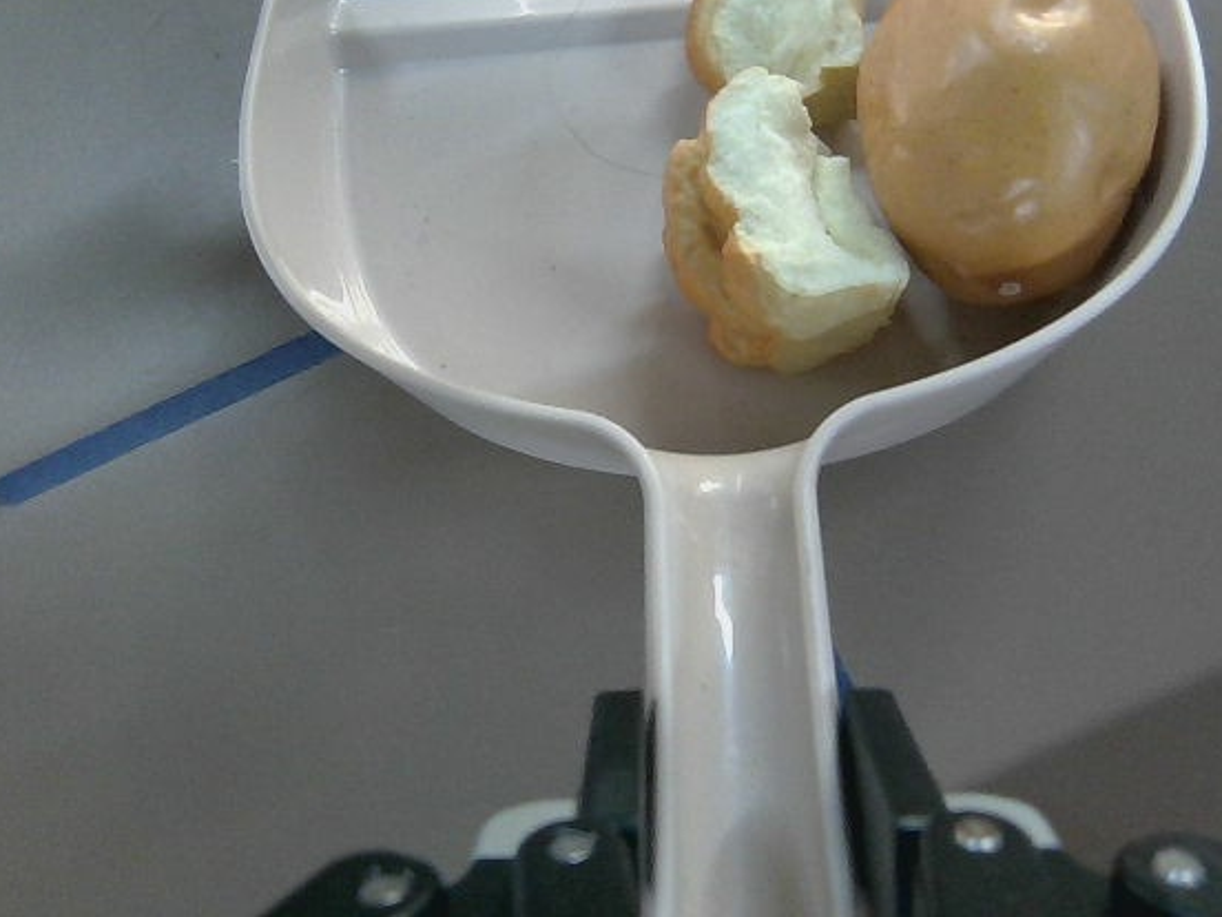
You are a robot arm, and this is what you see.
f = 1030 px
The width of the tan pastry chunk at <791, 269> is 47mm.
